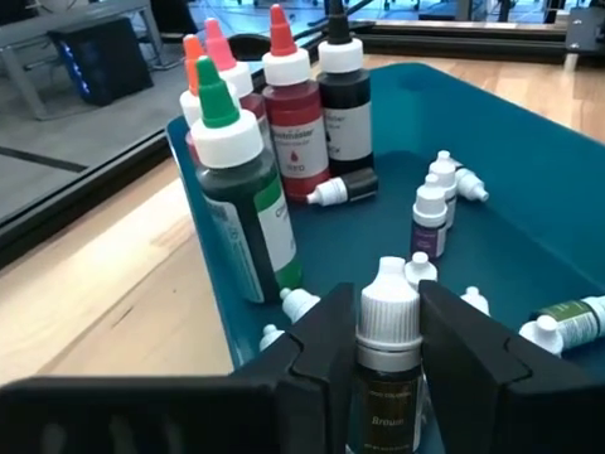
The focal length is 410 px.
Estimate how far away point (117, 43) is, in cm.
277.8
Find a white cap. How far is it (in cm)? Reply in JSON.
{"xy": [540, 332], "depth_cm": 13.9}
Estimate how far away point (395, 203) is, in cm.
28.3
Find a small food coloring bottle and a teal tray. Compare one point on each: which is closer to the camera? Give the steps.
Small food coloring bottle: at (293, 90), depth ≈ 24.2 cm
Teal tray: at (593, 226), depth ≈ 20.5 cm
Compare the depths: 20.5 < 24.2
Closer: teal tray
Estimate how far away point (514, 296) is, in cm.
21.1
